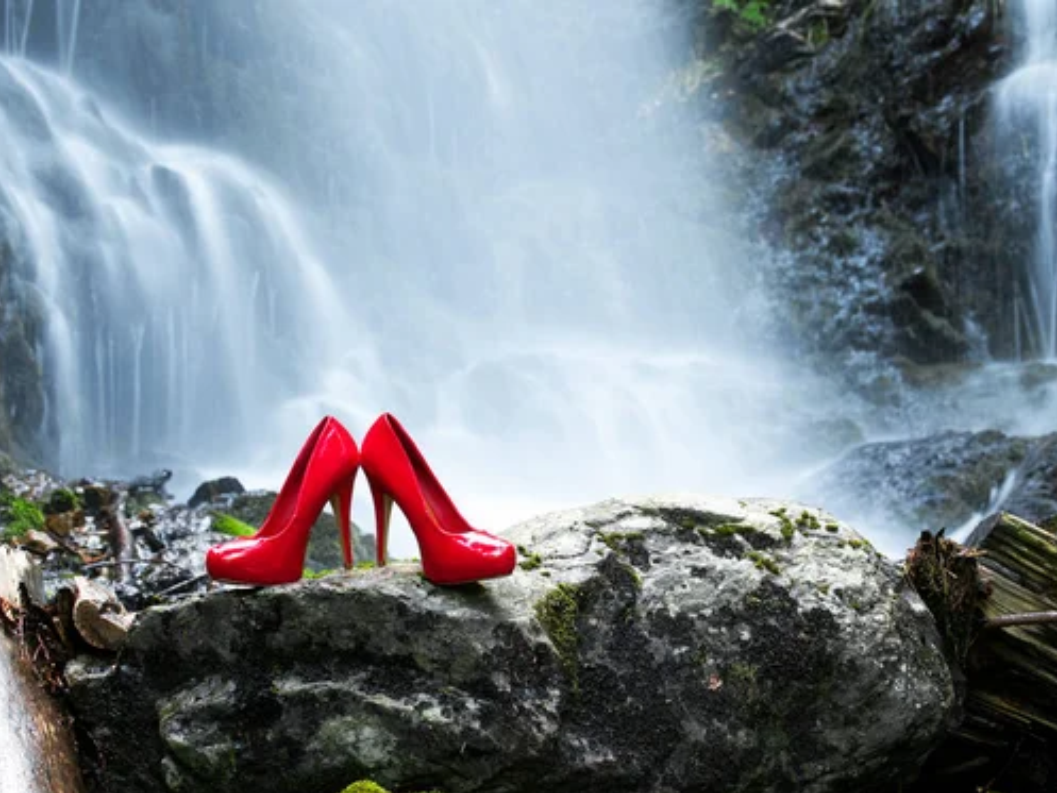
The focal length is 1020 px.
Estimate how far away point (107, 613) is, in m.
2.906
